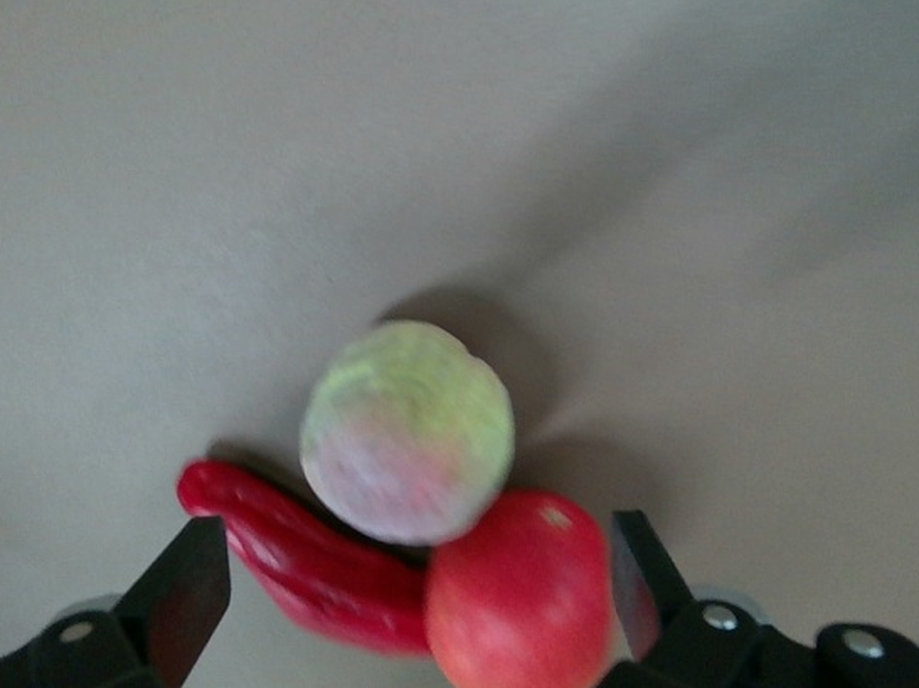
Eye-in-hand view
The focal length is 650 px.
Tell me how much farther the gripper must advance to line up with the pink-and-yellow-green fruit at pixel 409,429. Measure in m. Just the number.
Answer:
0.049
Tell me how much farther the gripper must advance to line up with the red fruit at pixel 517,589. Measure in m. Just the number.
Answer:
0.054
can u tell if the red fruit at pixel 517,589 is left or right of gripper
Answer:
right
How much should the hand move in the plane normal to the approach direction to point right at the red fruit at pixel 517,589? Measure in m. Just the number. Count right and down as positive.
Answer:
[0.030, 0.050]
